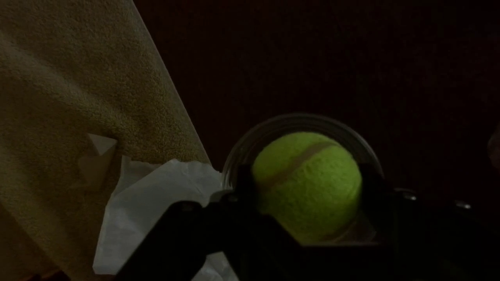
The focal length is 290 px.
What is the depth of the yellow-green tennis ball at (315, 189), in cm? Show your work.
Real size ≈ 5.7 cm
Endpoints: (263, 149), (352, 219)
Size in the image = √((352 − 263)² + (219 − 149)²) = 113 px
Distance = focal length × real size ÷ size in the image = 290 × 5.7 ÷ 113 = 14.6 cm
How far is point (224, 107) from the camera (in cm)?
27.9
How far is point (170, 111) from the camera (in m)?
0.28
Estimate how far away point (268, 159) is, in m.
0.15
